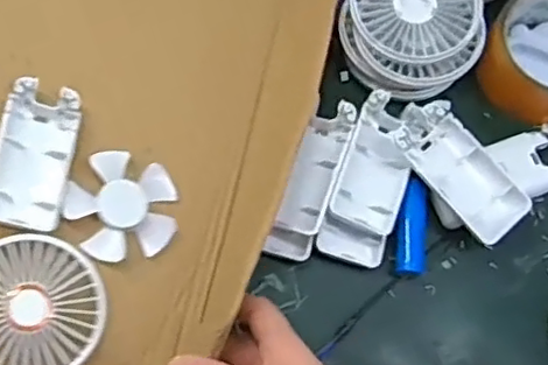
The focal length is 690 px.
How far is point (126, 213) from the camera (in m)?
0.435
